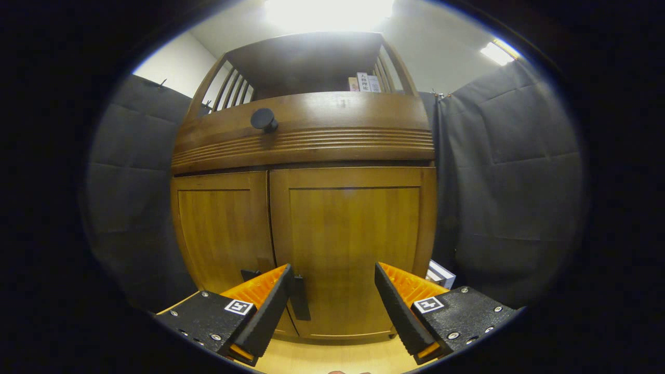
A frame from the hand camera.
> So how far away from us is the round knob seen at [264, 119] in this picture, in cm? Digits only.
21.3
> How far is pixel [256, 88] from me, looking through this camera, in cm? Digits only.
61.7
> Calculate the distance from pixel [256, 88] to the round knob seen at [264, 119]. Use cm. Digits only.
67.6
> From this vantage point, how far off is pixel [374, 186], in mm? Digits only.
240
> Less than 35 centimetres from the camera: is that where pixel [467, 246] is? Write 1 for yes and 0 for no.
0
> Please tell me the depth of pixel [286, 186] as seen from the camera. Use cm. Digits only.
24.4
